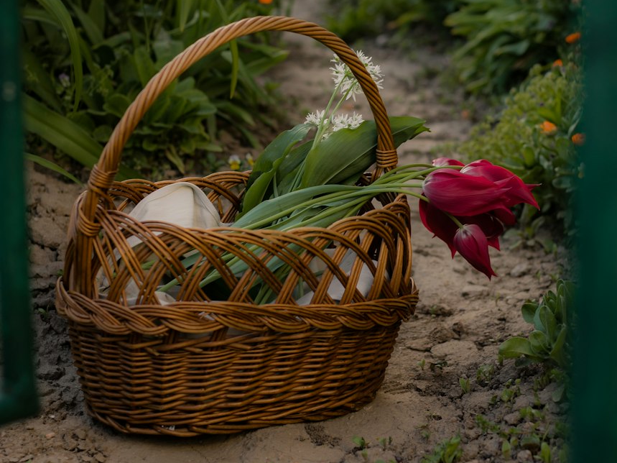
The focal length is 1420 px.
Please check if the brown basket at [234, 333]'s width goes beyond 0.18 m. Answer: yes
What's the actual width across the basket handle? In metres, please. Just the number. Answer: 0.30
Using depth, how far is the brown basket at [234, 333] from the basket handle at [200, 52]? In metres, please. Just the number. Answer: 0.30
